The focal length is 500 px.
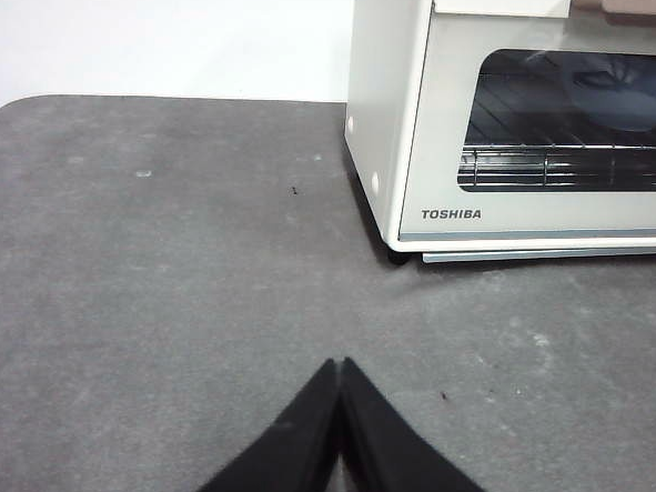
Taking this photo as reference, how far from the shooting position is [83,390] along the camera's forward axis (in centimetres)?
26.4

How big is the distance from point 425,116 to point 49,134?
1.452 ft

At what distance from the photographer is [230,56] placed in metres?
0.657

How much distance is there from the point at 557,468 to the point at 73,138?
0.536 m

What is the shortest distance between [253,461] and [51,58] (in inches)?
27.64

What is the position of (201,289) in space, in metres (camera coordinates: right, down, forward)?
(-0.084, 0.029, 0.338)

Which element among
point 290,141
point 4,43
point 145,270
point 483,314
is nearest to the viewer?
point 483,314

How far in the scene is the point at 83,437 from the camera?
241 mm

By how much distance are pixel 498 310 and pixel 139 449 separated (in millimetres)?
230

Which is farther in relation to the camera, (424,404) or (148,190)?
(148,190)

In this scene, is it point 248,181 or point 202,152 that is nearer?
point 248,181

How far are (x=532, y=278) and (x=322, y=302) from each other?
158 millimetres

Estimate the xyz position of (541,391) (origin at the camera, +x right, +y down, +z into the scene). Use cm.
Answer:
(11.8, 8.1, 27.7)

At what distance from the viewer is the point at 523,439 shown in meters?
0.250

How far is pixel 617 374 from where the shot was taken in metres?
0.290

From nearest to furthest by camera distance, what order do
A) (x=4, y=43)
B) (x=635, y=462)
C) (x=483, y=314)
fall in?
1. (x=635, y=462)
2. (x=483, y=314)
3. (x=4, y=43)

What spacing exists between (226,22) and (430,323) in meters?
0.492

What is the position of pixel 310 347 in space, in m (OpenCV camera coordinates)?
(-0.010, 0.060, 0.298)

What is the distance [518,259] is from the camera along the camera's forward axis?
1.269 ft

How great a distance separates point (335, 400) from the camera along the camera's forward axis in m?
0.103

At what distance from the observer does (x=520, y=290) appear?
35.5 centimetres

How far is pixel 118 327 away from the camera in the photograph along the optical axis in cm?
30.4

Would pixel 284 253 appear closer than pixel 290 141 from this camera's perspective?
Yes
